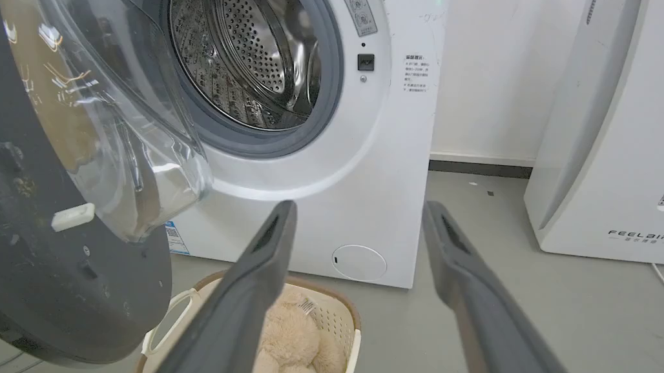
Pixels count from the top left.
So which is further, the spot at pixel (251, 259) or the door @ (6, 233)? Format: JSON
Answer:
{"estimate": "door @ (6, 233)"}
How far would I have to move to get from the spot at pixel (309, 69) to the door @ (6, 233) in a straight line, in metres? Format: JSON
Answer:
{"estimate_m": 0.719}
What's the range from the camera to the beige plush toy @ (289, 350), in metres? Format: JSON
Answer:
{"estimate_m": 0.484}
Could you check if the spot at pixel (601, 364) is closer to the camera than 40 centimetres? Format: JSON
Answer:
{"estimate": false}
